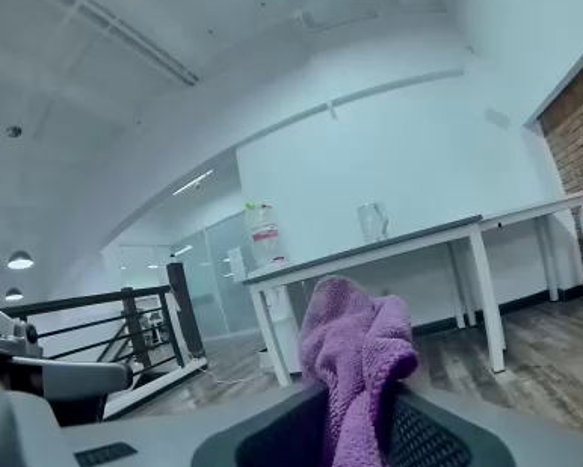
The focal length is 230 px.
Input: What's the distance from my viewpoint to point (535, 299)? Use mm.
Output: 1029
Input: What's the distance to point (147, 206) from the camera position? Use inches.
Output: 120.3
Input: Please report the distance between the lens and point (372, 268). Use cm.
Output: 163.9
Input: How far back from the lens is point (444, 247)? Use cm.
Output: 139.3
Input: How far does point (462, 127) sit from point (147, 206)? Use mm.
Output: 3639
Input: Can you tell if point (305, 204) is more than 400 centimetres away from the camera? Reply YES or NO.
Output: NO.
